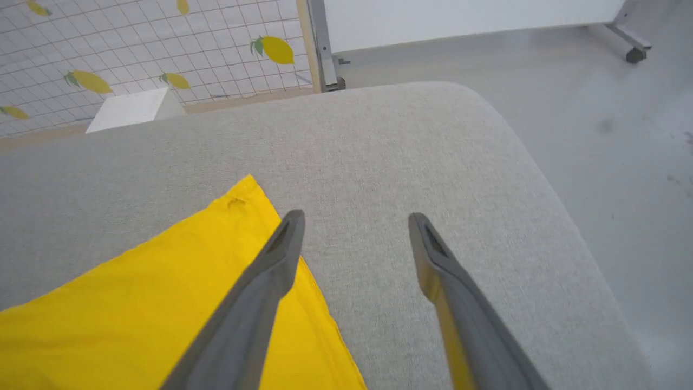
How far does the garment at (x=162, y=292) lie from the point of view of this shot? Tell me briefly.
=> 23.2 centimeters.
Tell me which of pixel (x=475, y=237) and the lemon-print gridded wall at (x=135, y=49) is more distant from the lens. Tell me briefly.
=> I think the lemon-print gridded wall at (x=135, y=49).
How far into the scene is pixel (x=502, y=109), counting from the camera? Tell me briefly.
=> Depth: 85.8 centimeters.
